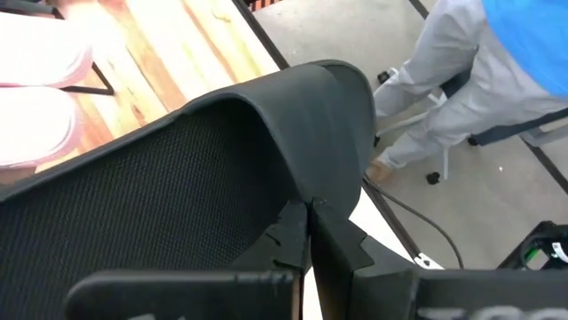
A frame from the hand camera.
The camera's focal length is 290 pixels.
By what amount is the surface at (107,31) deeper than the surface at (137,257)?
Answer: Estimated 39.9 centimeters.
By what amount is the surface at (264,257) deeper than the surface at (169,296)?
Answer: Estimated 2.7 centimeters.
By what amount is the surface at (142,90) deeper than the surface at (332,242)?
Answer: Estimated 43.2 centimeters.
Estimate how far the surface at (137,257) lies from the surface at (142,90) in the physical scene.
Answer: About 45.5 centimeters, straight-line.
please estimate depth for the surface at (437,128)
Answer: It's about 97.4 centimeters away.
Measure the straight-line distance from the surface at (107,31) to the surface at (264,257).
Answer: Roughly 62.1 centimeters in a straight line.
